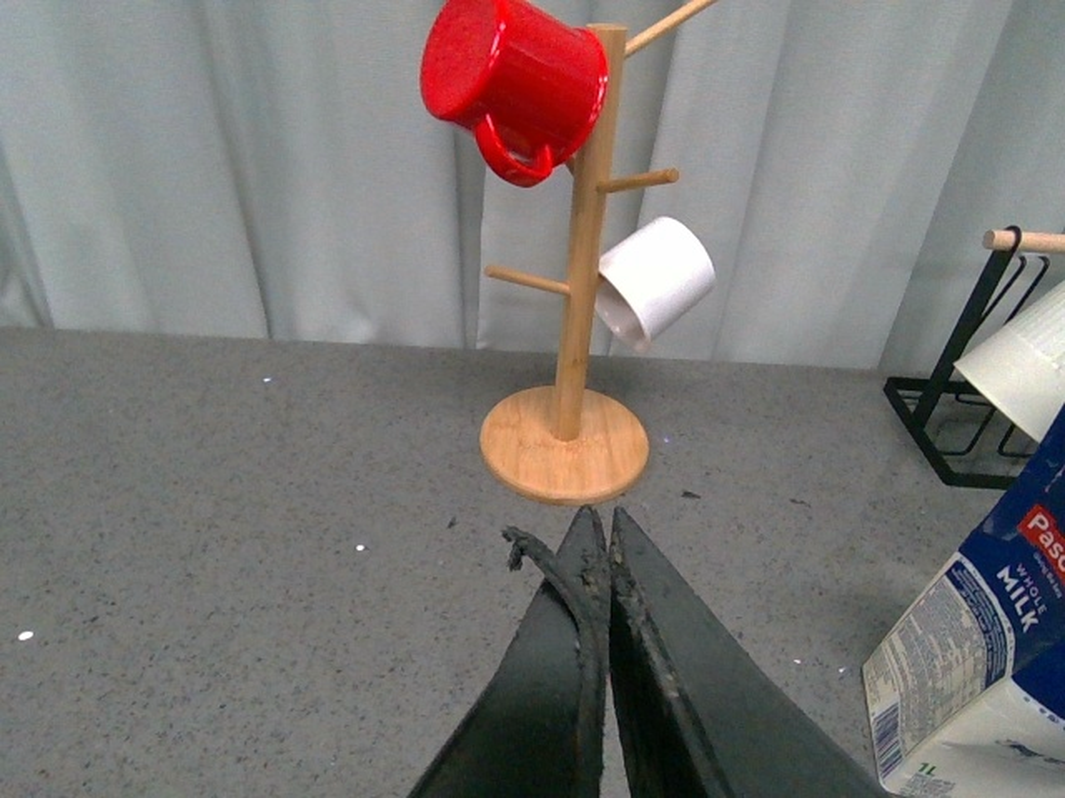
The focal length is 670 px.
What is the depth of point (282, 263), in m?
0.59
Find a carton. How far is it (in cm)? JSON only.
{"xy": [984, 665], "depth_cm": 28.0}
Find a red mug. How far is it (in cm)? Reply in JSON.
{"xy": [508, 73], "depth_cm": 30.3}
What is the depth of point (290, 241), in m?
0.58
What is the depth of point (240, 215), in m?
0.56
